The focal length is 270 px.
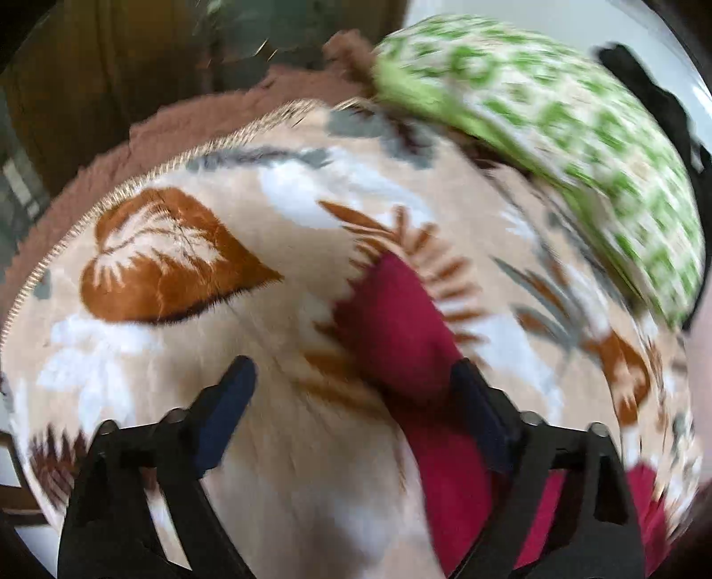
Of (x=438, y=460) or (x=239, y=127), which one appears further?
(x=239, y=127)

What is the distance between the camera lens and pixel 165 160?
0.612 ft

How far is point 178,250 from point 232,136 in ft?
0.425

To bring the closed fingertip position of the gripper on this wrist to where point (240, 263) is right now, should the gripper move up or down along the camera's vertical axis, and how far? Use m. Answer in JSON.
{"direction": "up", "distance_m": 0.052}

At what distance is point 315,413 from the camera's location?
0.406ft

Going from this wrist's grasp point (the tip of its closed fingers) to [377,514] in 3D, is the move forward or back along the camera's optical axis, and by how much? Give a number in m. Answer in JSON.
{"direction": "back", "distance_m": 0.033}

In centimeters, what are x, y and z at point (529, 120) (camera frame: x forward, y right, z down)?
(17.6, 16.3, -15.8)

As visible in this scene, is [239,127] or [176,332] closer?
[176,332]

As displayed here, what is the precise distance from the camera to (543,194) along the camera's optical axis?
0.232 m

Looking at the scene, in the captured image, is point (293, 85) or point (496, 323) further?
point (293, 85)

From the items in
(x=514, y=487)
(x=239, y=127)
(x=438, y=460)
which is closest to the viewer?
(x=514, y=487)

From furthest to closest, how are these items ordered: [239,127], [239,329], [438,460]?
[239,127] → [239,329] → [438,460]

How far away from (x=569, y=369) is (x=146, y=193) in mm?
382

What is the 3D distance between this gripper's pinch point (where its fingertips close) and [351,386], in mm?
13

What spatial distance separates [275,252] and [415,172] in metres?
0.153

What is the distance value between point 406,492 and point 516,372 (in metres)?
0.109

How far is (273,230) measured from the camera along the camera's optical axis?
174 mm

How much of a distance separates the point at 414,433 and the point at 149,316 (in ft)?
0.529

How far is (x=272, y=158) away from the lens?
20.4 centimetres

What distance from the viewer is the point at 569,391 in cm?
16.3

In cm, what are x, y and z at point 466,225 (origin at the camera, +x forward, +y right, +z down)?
(21.6, 9.7, -5.7)

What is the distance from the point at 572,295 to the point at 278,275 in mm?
251

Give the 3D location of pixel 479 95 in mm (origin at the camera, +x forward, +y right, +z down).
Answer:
(187, 118, -184)

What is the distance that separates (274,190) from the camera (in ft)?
0.622

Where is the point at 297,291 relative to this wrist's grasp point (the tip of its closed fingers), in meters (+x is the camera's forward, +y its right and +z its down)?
(0.026, -0.031, -0.035)

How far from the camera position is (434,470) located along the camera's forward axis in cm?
11.4

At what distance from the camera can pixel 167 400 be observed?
11.3 cm
